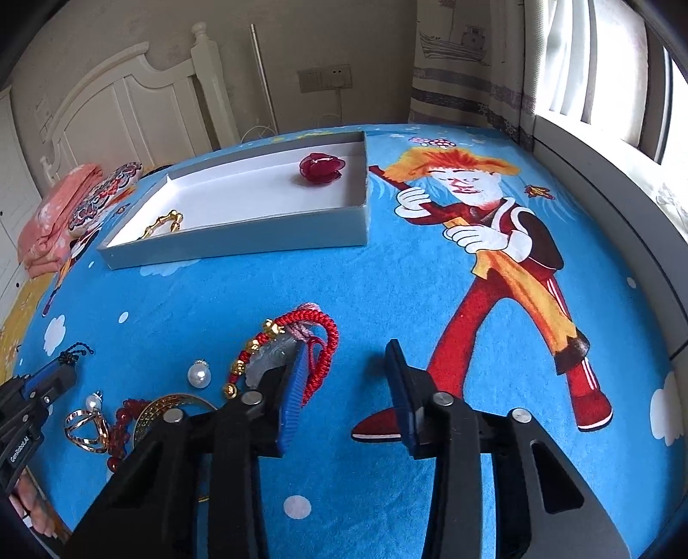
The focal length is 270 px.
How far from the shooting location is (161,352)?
145 mm

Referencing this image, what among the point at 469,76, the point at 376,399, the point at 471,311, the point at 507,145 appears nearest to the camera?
the point at 376,399

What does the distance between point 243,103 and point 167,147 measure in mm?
384

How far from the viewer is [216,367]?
0.447 feet

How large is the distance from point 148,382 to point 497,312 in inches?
8.88

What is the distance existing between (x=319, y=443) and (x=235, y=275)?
0.13 meters

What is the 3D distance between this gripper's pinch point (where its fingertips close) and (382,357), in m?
0.02

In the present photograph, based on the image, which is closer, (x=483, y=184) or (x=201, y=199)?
(x=483, y=184)

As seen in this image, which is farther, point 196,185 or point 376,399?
point 196,185

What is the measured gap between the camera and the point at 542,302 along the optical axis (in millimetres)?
137

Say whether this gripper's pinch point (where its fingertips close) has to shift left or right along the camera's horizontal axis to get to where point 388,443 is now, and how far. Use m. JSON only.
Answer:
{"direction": "right", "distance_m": 0.018}

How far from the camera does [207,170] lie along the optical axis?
1.006 feet

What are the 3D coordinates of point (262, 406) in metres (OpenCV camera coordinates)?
(-0.026, 0.038, 0.074)

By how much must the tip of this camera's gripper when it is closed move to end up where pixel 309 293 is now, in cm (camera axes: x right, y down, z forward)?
(-2.3, -3.1, 3.5)

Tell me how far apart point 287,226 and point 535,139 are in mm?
379

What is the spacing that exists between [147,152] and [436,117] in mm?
1141

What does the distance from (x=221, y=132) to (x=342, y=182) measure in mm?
826

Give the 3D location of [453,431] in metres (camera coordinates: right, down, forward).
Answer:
(0.030, 0.041, 0.061)

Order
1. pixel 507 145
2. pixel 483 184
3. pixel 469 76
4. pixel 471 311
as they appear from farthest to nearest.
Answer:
pixel 469 76 > pixel 507 145 > pixel 483 184 > pixel 471 311

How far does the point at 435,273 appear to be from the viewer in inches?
6.39

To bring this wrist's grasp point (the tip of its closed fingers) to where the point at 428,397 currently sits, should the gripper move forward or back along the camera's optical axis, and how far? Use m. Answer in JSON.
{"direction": "back", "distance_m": 0.050}

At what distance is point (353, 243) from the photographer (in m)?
0.18

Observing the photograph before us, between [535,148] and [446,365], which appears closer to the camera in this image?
[446,365]

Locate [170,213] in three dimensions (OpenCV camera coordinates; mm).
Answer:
(-203, -82, 253)

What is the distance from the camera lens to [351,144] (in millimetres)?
280

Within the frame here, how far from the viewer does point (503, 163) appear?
0.27 meters

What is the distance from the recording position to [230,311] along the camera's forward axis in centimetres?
16.2
